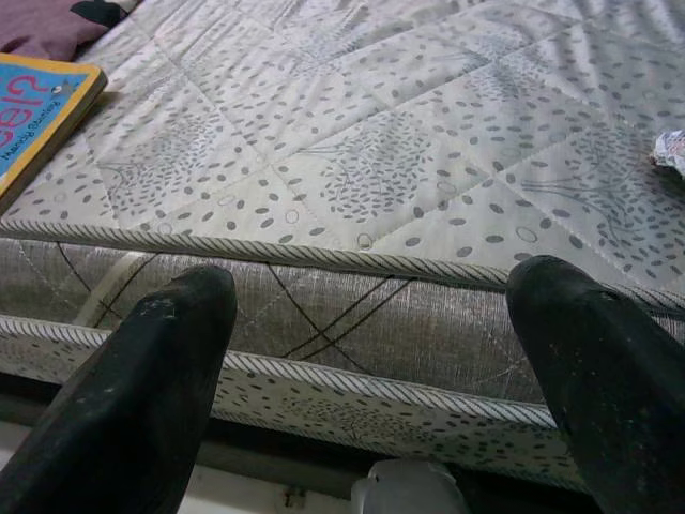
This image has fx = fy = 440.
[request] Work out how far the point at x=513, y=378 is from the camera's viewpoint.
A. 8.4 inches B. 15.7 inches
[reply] A
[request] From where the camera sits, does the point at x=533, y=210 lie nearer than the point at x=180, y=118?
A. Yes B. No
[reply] A
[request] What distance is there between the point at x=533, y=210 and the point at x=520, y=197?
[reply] 0.4 inches
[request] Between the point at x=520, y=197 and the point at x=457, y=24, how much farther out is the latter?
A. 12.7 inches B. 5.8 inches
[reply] B
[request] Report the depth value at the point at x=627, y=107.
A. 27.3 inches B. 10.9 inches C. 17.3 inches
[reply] B
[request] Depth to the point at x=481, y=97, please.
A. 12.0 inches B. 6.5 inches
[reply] A
